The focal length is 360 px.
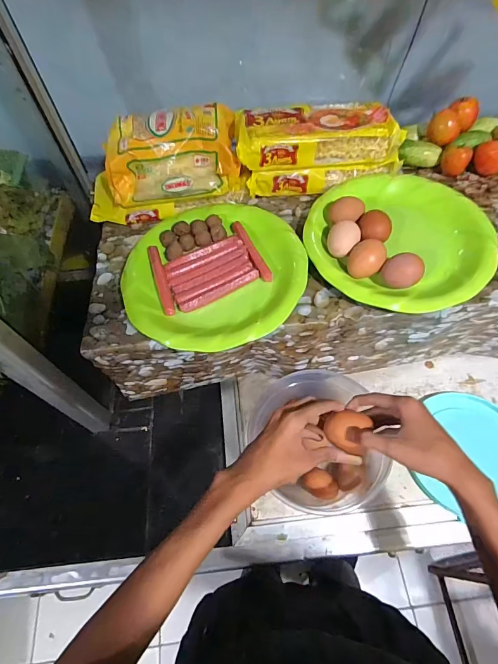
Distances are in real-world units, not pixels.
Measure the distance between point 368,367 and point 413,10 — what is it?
64.5cm

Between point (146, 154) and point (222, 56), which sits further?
point (222, 56)

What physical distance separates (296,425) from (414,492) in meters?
0.282

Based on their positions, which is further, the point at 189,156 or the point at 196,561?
the point at 189,156

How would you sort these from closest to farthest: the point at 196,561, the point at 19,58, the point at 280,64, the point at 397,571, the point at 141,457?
the point at 196,561, the point at 19,58, the point at 141,457, the point at 280,64, the point at 397,571

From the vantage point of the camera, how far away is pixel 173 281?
1.554 feet

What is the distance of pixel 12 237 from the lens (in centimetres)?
41.2

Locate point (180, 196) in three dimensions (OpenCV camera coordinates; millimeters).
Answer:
(-100, -197, 521)

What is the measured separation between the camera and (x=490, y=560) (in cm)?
32.5

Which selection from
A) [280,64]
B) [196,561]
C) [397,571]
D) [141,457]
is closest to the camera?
[196,561]

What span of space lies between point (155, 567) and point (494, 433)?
0.532 metres

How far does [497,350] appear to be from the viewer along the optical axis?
1.963ft

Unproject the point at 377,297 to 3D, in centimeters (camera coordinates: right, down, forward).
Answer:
(15.8, -4.3, 44.2)

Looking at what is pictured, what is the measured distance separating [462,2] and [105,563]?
3.664 feet

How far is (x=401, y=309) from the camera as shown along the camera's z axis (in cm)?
43.6

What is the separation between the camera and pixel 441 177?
571mm

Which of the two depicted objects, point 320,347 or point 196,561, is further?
point 320,347

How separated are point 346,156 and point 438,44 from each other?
0.413m

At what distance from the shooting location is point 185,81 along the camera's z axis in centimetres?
67.1

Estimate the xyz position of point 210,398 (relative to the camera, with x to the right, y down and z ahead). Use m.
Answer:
(-0.069, 0.120, 0.645)

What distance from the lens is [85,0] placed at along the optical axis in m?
0.526

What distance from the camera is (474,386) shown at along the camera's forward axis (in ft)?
2.016

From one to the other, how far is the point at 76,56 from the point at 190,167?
27.5 cm
